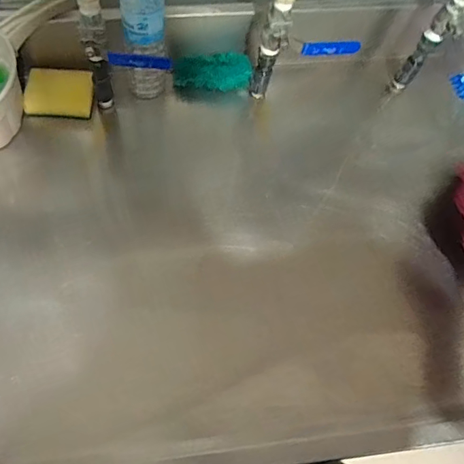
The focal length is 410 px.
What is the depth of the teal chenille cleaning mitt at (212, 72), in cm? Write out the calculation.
Endpoints: (172, 76), (252, 68)
Real span ≈ 13.2 cm
Apparent span = √((252 - 172)² + (76 - 68)²) = 80 px
Depth = focal length × real span / apparent span = 410 × 13.2 / 80 = 67.7 cm
